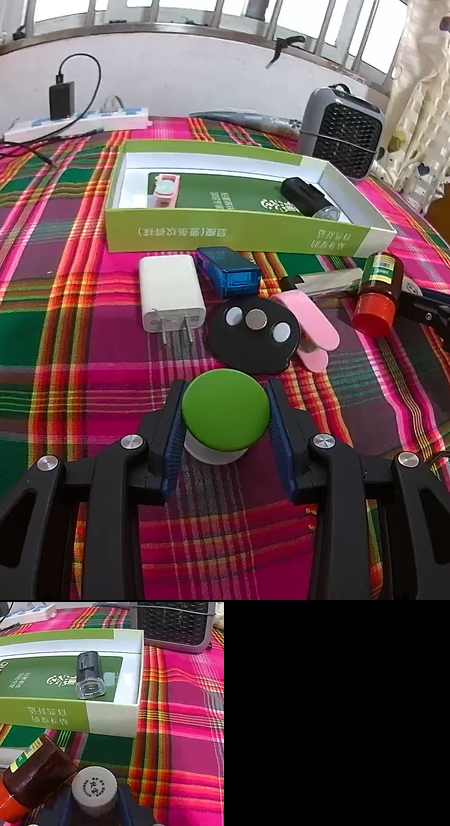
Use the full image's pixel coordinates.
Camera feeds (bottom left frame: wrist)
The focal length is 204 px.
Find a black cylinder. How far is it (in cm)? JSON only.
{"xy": [89, 676], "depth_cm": 18.2}
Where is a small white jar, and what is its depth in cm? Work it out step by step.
Position in the image: (94, 788)
Edge pixels: (83, 769), (108, 811)
Size in pixels = √((108 − 83)² + (811 − 769)²) = 49 px
Physical size ≈ 2.9 cm
Depth = focal length × physical size ÷ size in pixels = 204 × 2.9 ÷ 49 = 12.1 cm
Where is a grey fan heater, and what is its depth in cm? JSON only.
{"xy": [171, 613], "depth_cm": 20.9}
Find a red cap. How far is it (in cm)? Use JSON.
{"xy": [8, 803], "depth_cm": 10.7}
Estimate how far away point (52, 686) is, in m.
0.214
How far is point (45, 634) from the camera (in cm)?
24.9
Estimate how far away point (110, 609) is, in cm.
42.5
